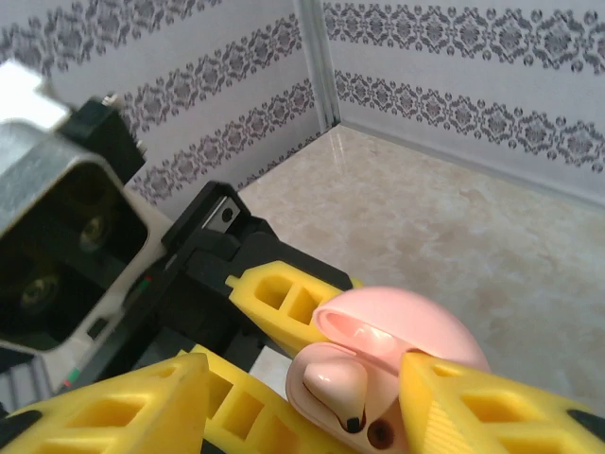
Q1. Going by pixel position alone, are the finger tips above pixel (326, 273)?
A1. no

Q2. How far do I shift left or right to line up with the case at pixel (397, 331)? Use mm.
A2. 22 millimeters right

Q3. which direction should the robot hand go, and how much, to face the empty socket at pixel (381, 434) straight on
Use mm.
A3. 19 millimeters right, 13 millimeters down

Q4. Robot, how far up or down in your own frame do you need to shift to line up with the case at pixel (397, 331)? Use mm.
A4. 13 millimeters up

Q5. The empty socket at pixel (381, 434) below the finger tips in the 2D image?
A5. yes

